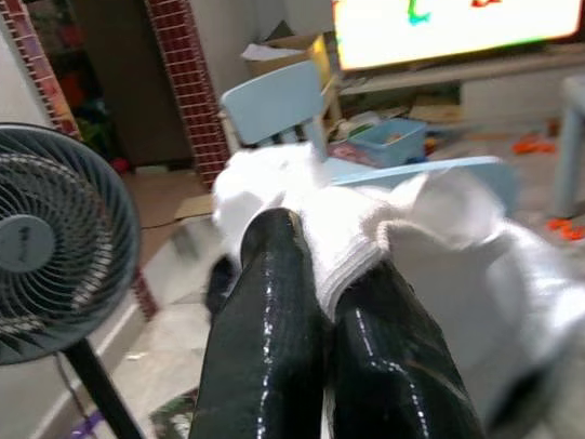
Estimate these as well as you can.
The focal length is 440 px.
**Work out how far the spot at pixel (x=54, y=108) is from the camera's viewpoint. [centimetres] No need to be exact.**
Approximately 112 centimetres.

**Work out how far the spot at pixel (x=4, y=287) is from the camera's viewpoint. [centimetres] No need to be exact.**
Approximately 47 centimetres.

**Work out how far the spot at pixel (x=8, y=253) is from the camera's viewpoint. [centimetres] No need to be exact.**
Approximately 46 centimetres.

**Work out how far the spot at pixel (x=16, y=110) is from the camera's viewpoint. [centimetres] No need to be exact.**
Approximately 104 centimetres.

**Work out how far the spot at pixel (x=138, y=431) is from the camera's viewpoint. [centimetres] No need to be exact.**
Approximately 74 centimetres.

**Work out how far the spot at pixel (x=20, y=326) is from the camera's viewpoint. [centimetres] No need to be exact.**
Approximately 49 centimetres.

